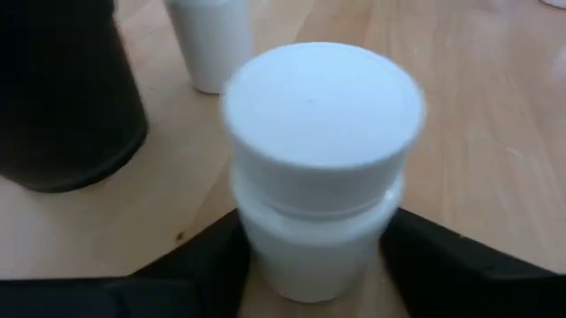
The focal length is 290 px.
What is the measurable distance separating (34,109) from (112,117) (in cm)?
2.7

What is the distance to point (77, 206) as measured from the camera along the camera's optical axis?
11.8 centimetres

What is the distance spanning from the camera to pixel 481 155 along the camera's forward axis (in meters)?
0.131

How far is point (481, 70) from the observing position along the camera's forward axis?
0.174 meters

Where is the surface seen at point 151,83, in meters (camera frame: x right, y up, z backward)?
(-0.081, 0.048, -0.172)

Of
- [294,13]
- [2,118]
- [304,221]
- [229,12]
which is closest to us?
[304,221]

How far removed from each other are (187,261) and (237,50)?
0.387 ft

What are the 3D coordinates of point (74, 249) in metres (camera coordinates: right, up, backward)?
(-0.079, -0.033, -0.106)

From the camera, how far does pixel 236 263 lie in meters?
0.083

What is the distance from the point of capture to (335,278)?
2.90 inches

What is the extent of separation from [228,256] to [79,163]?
0.082 metres

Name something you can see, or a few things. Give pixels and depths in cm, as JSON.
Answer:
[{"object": "white pill bottle", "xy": [318, 168], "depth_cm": 4.1}]

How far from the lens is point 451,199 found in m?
0.116

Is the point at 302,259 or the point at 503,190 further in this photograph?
the point at 503,190

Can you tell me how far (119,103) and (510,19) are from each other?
27.3 centimetres

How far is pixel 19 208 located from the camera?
0.118 m

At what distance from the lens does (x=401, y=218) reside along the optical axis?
0.290ft

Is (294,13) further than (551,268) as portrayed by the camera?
Yes
